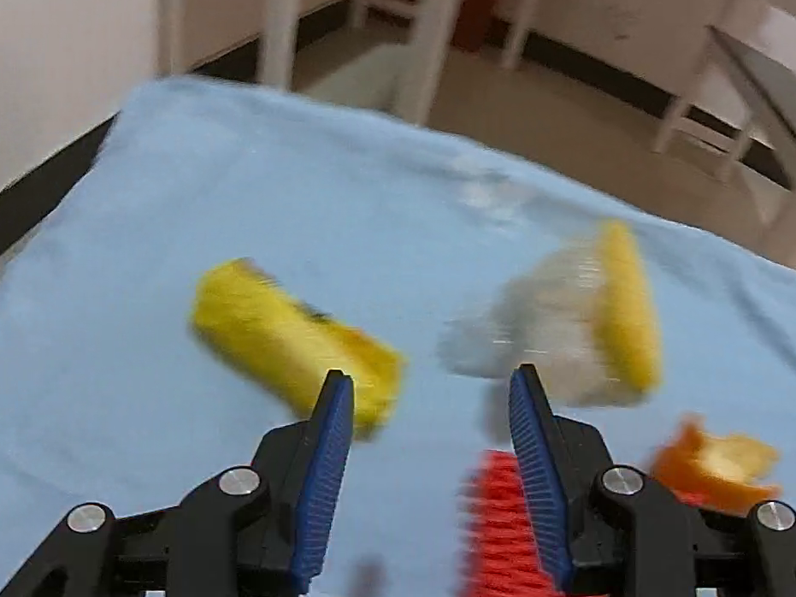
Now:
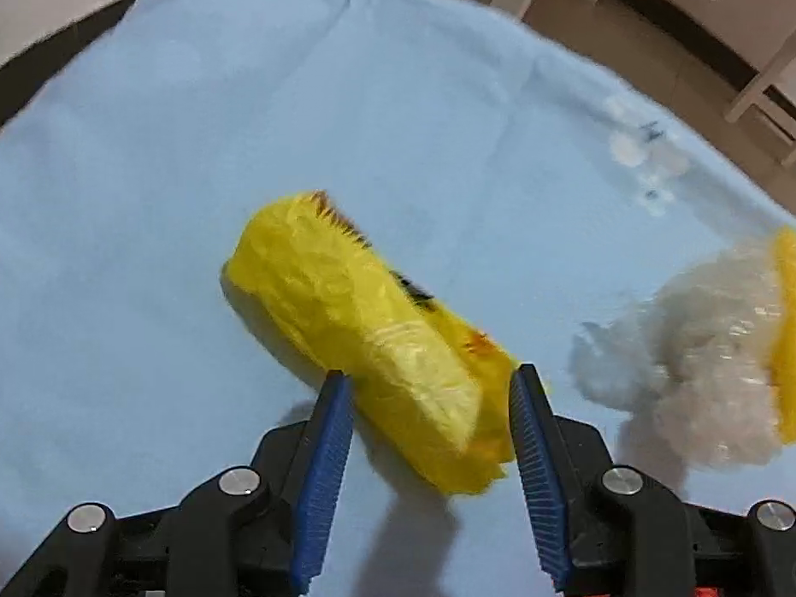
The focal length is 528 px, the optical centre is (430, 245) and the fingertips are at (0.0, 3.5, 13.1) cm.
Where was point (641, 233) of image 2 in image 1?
[494, 252]
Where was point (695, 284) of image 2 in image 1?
[524, 275]
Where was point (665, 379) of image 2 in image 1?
[512, 348]
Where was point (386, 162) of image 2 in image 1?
[289, 234]
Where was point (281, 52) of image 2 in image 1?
[209, 171]
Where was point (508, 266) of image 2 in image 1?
[382, 290]
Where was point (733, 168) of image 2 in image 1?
[584, 188]
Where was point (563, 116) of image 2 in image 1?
[422, 179]
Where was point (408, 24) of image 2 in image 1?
[296, 135]
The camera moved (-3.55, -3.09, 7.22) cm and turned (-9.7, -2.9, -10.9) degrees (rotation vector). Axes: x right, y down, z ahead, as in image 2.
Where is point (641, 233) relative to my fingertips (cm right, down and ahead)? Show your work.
Same point in image 1: (494, 252)
Lens distortion: too large to triangulate
Estimated depth ≈ 20.6 cm
Right of the camera ≈ 8.7 cm
Down from the camera ≈ -0.5 cm
Offset = (right, down, depth) - fingertips = (8.7, -0.5, 20.6) - (0.0, 3.5, 13.1) = (8.7, -4.0, 7.5) cm
Between the fingers? no
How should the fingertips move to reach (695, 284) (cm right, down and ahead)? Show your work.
Same point in image 1: (524, 275)
Lens distortion: too large to triangulate
Estimated depth ≈ 16.6 cm
Right of the camera ≈ 9.2 cm
Down from the camera ≈ 1.3 cm
Offset = (right, down, depth) - fingertips = (9.2, 1.3, 16.6) - (0.0, 3.5, 13.1) = (9.2, -2.2, 3.5) cm
Between the fingers? no
